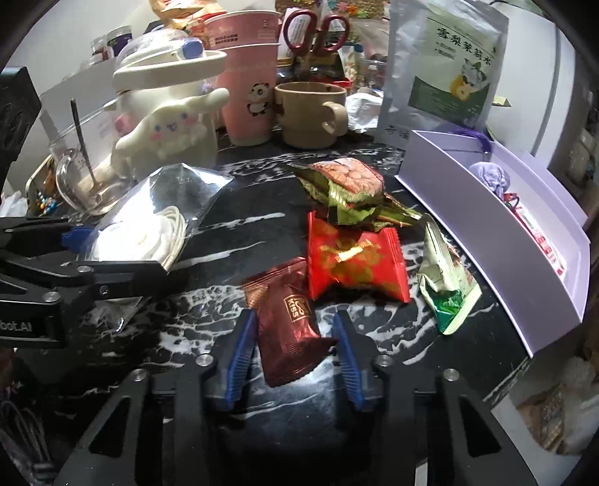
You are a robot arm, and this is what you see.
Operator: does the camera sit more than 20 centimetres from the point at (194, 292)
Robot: No
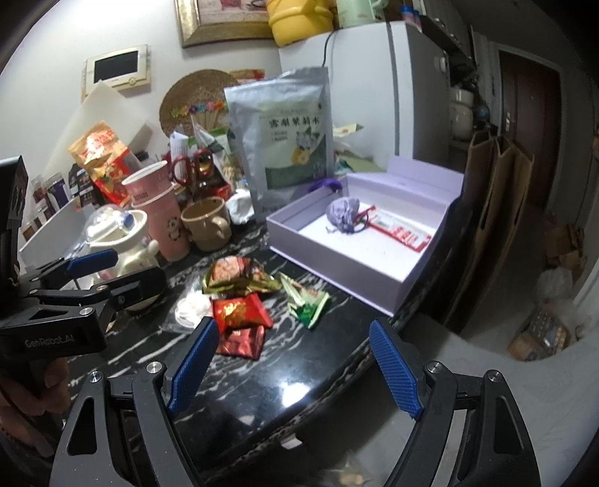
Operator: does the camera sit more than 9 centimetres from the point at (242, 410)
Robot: Yes
